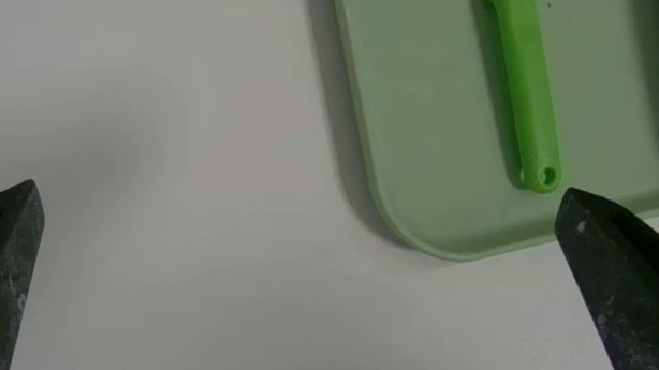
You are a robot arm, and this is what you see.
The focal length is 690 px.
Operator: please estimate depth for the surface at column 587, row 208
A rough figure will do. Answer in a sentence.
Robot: The surface at column 587, row 208 sits 12 cm from the camera.
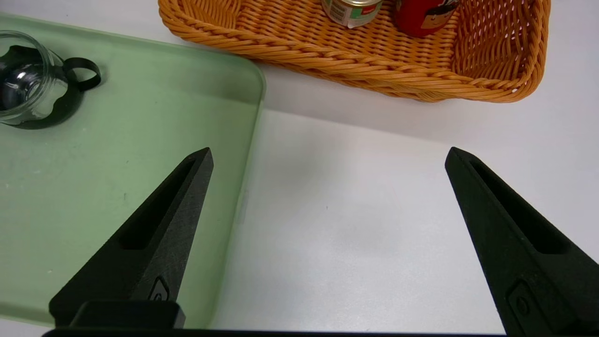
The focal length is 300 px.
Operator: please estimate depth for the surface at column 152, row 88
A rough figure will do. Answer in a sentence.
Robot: The surface at column 152, row 88 sits 30 cm from the camera.
